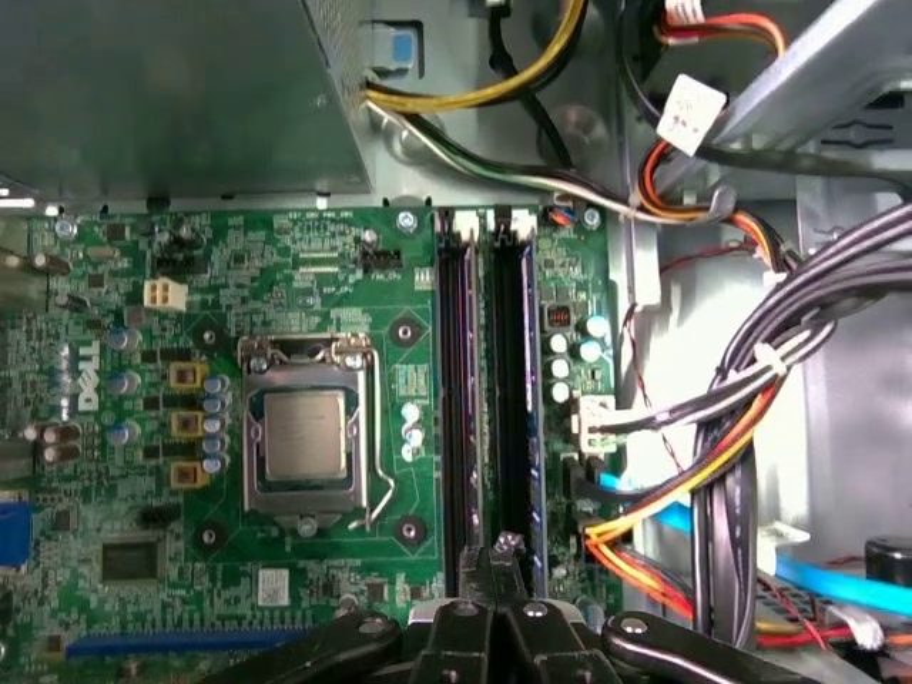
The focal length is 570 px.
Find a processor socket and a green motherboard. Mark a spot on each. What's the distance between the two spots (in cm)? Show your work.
Processor socket: pixel (307, 435), depth ≈ 20.9 cm
Green motherboard: pixel (130, 472), depth ≈ 21.2 cm
Difference in the image plane ≈ 7.0 cm
Depth difference = 21.2 - 20.9 = 0.3 cm
Total distance = √(difference in the image plane² + depth difference²) = √(7.0² + 0.3²) = 7.0 cm
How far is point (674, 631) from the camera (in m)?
0.10
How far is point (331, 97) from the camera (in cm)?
15.4
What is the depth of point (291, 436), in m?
0.21
